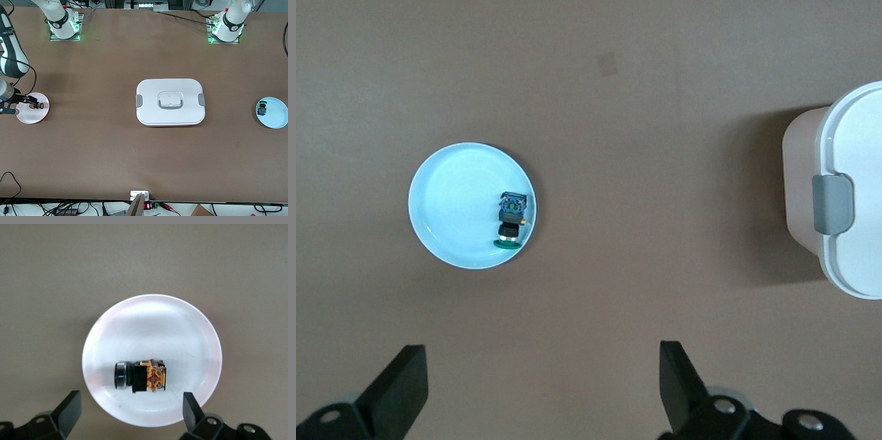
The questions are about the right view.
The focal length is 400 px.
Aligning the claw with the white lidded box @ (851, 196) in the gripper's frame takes 30 centimeters right and 4 centimeters up.
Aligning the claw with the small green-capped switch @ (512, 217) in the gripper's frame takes 7 centimeters left and 0 centimeters up.
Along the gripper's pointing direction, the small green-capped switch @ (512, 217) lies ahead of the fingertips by 39 centimeters.
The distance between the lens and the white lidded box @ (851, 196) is 41 centimeters.
